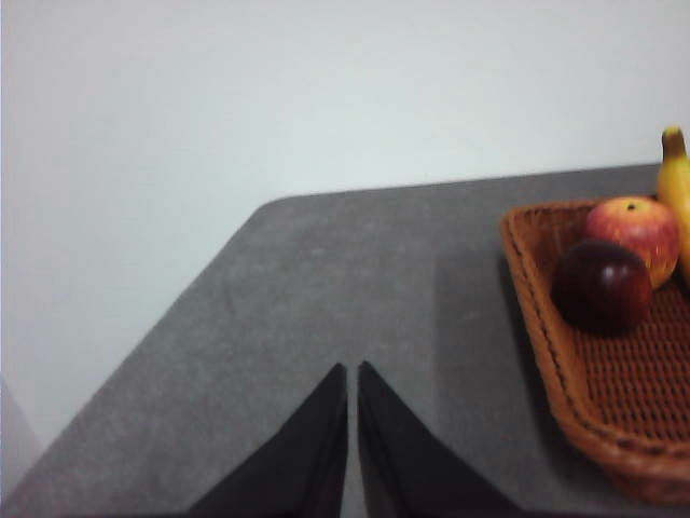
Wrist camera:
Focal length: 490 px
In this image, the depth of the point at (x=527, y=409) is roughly 31.4cm.
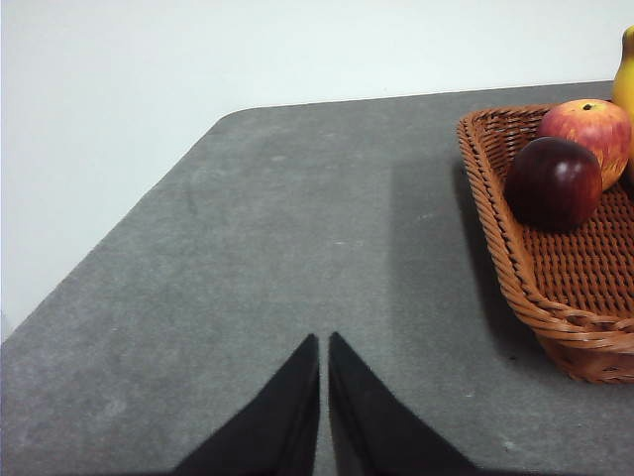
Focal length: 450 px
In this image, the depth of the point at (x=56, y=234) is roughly 87.4cm.
